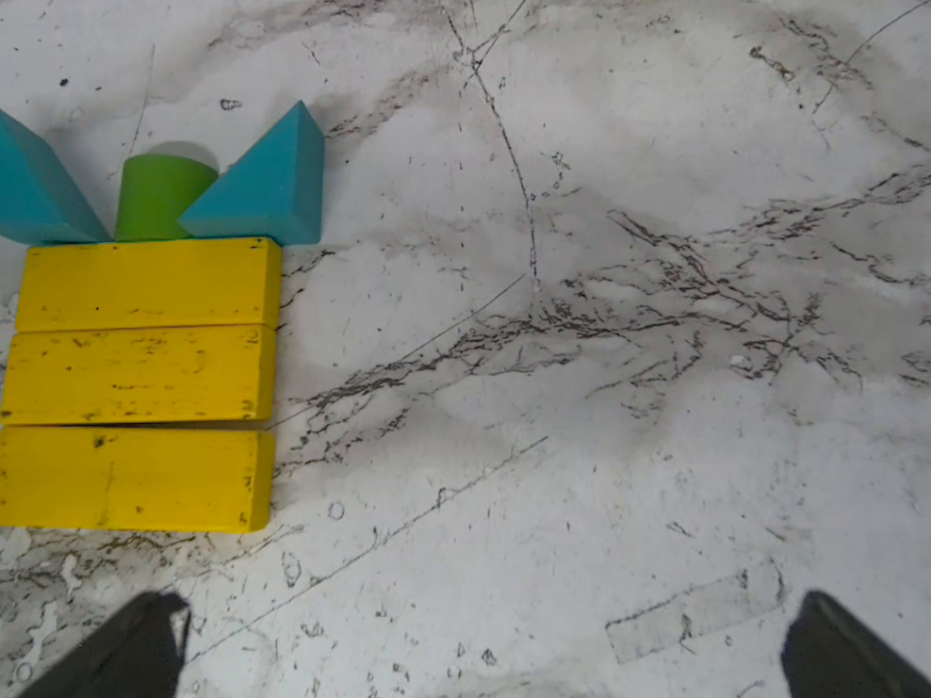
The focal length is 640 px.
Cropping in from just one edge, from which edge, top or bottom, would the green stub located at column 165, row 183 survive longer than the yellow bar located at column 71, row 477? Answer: Bottom.
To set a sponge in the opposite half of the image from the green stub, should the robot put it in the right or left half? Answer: Right.
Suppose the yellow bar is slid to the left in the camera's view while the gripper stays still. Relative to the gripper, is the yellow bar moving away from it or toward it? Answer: Away from it.
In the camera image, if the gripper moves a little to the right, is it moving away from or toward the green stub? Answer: Away from.
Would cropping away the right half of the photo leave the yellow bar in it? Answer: Yes.
